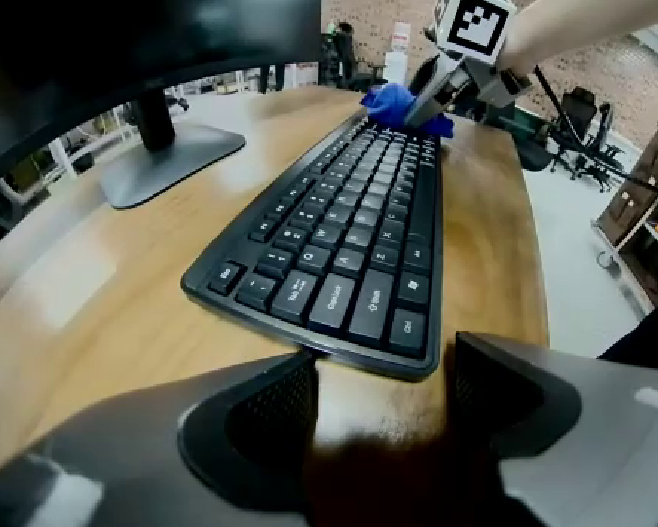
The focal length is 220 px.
what is distance of the cloth to the camera
In mm, please. Leave out the unit. Answer: 237
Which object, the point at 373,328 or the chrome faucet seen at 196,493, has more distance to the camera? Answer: No chrome faucet in view
